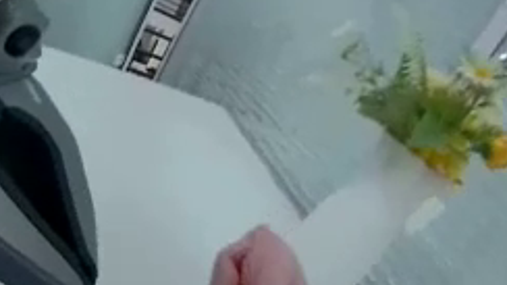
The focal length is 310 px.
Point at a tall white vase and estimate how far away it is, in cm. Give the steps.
Location: (345, 236)
Edge pixels: (334, 194), (389, 245)
Size in the image = √((389 - 334)² + (245 - 194)²) = 75 px
Actual size ≈ 7.3 cm
Distance from the camera = focal length × actual size / size in the image = 310 × 7.3 / 75 = 30.2 cm
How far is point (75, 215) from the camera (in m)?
0.13
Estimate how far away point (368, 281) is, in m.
0.49
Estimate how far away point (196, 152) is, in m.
0.59
